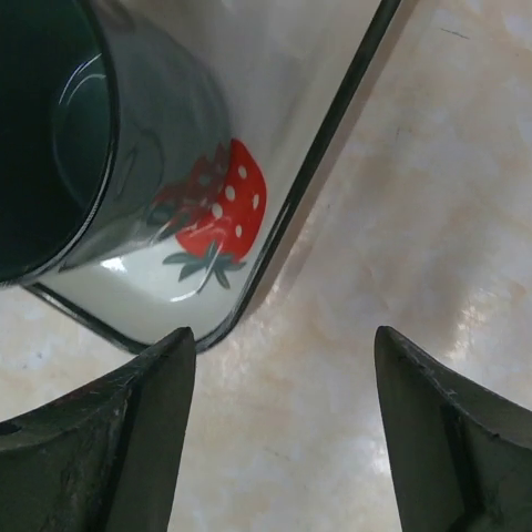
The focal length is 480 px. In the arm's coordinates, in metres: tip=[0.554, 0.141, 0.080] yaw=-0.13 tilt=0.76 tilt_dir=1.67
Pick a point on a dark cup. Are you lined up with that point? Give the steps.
Dark cup: pixel (28, 115)
Spot straight below the gripper: (313, 303)
Gap right in the image ≈ -0.104 m
Gap up in the image ≈ 0.074 m
Image right, in the arm's axes = (cos(yaw), sin(yaw)) = (cos(-0.13), sin(-0.13)) = (0.992, -0.130)
Image up, in the arm's axes = (-sin(yaw), cos(yaw)) = (0.130, 0.992)
Move = gap right * image right + gap up * image up = -0.104 * (0.992, -0.130) + 0.074 * (0.130, 0.992) = (-0.094, 0.087) m
New position = tip + move = (0.554, 0.141) + (-0.094, 0.087) = (0.460, 0.228) m
Distance to move = sqrt((-0.094)^2 + 0.087^2) = 0.128 m
Lined up (within 0.02 m)? 0.128 >= 0.02, so no
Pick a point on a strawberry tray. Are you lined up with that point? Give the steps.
Strawberry tray: pixel (295, 54)
Spot straight below the gripper: (313, 303)
Gap right in the image ≈ -0.007 m
Gap up in the image ≈ 0.097 m
Image right, in the arm's axes = (cos(yaw), sin(yaw)) = (cos(-0.13), sin(-0.13)) = (0.992, -0.130)
Image up, in the arm's axes = (-sin(yaw), cos(yaw)) = (0.130, 0.992)
Move = gap right * image right + gap up * image up = -0.007 * (0.992, -0.130) + 0.097 * (0.130, 0.992) = (0.006, 0.097) m
New position = tip + move = (0.554, 0.141) + (0.006, 0.097) = (0.560, 0.238) m
Distance to move = sqrt(0.006^2 + 0.097^2) = 0.097 m
Lined up (within 0.02 m)? 0.097 >= 0.02, so no
